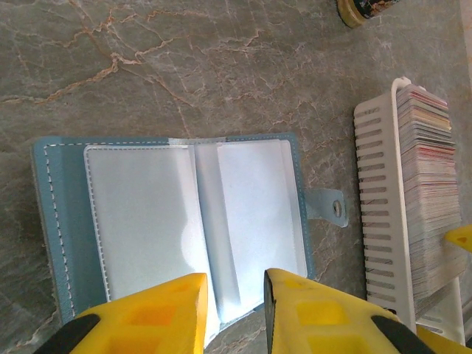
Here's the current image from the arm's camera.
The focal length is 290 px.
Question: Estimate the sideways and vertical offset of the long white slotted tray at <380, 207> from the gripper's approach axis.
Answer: 0.118 m right, 0.053 m down.

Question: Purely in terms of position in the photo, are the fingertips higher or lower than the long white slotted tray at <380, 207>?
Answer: Lower.

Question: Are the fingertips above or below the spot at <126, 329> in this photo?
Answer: Above.

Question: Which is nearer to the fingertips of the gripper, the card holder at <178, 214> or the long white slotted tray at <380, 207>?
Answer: The card holder.

